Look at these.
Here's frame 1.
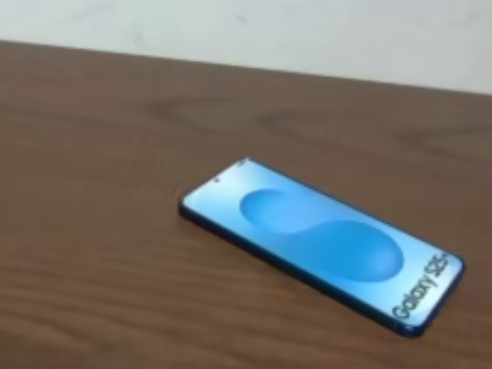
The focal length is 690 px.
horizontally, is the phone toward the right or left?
right
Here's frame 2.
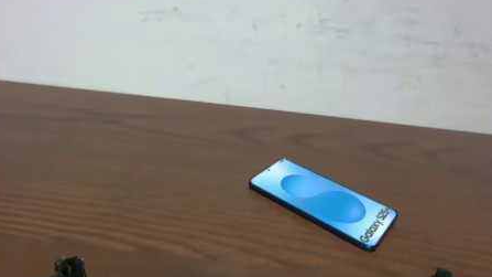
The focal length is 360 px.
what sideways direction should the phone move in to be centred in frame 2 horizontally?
left
